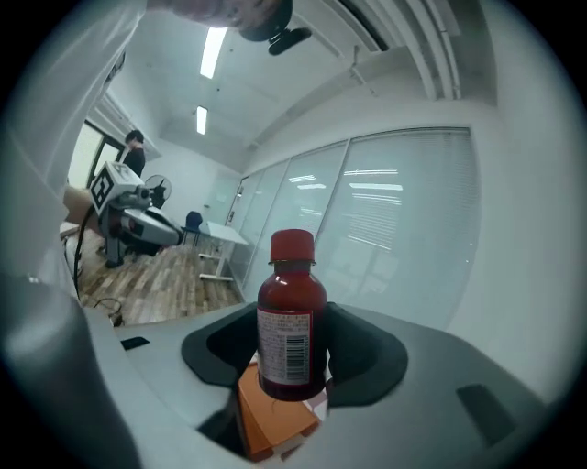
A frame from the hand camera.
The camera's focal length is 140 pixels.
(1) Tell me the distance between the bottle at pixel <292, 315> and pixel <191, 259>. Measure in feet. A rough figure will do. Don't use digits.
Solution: ten feet
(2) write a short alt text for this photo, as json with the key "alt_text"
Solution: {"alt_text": "wide-angle view of a gripper holding a small red-capped bottle in a white room with glass panels and a wood-look floor"}
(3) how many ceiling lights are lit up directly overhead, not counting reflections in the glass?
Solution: there are two lit ceiling lights.
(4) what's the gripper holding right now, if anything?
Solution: it's holding a small reddish-brown bottle with a red cap and a barcode label.
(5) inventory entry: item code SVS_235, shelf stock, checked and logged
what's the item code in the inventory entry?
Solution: the item code is SVS_235.
